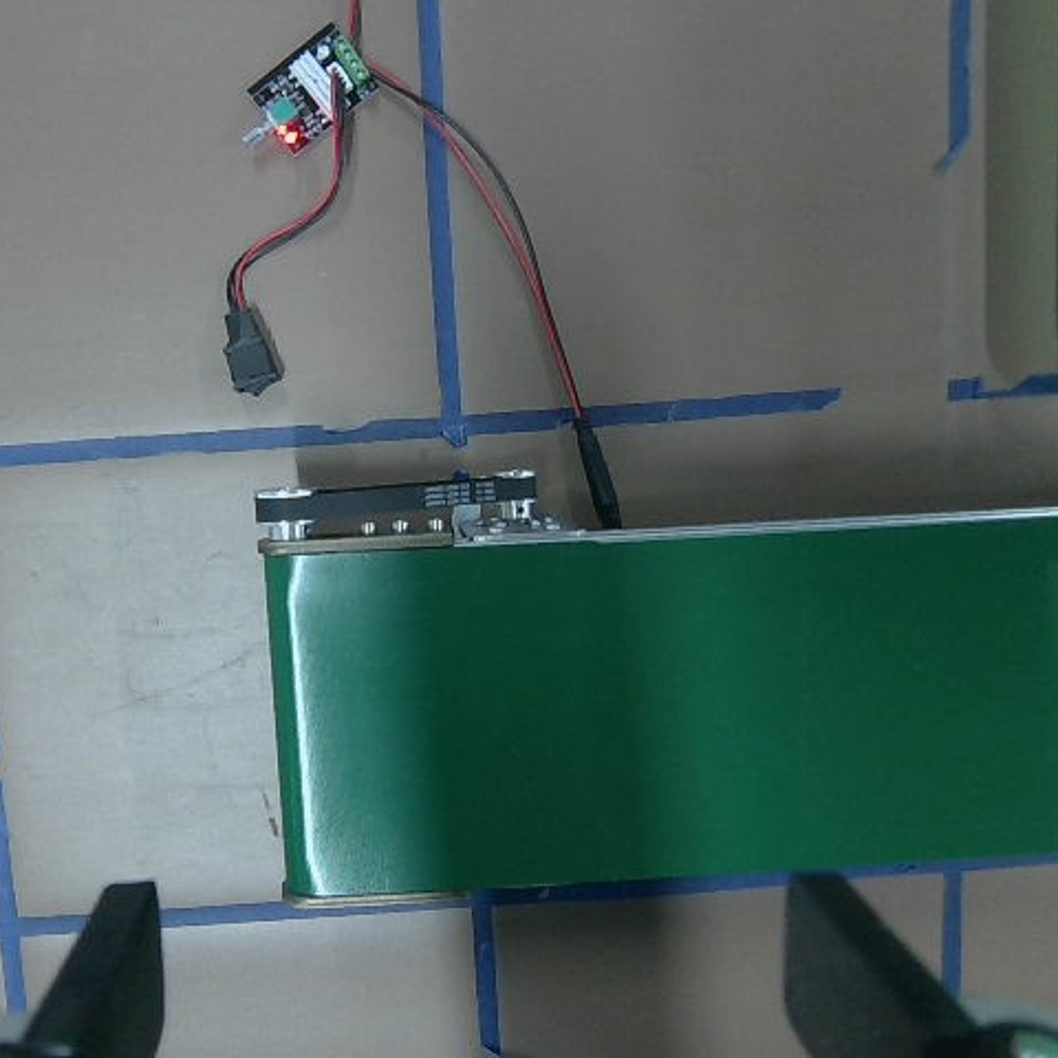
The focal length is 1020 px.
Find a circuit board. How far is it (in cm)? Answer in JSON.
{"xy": [314, 95], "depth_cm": 46.5}
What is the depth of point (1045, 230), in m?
0.479
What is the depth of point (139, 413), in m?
0.488
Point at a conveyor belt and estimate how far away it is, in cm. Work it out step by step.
Pixel: (668, 706)
Edges: (673, 536), (686, 875)
Apparent span = sqrt((686 - 673)^2 + (875 - 536)^2) = 339 px
Physical span: about 14.7 cm
Distance = focal length * physical span / apparent span = 1020 * 14.7 / 339 = 44.2 cm
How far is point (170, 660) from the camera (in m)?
0.504
